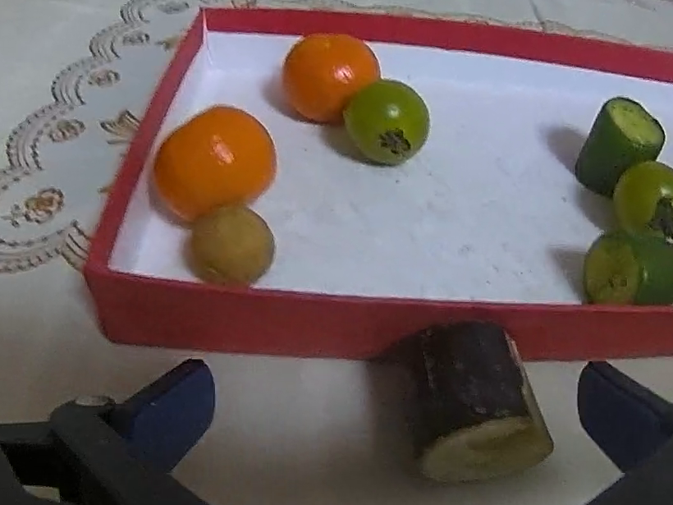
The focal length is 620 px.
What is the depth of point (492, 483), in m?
0.156
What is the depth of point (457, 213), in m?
0.240
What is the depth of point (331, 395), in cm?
17.1
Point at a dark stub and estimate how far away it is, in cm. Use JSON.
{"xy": [471, 410], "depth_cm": 14.1}
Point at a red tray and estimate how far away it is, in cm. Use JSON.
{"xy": [306, 326], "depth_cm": 16.4}
